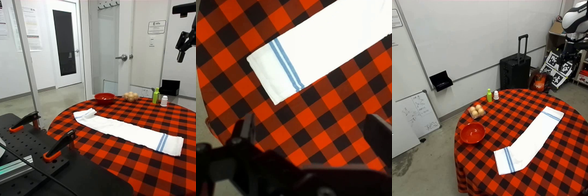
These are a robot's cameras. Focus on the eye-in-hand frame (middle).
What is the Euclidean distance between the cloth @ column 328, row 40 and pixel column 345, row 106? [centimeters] Roughly 17.5 centimeters in a straight line.
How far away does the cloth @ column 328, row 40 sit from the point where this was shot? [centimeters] It's 49.5 centimeters away.
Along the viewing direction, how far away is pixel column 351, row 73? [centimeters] It's 52.6 centimeters away.
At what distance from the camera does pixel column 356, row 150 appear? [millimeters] Close to 575 millimeters.
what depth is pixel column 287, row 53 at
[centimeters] That's 48.1 centimeters.
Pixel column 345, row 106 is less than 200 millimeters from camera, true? No.
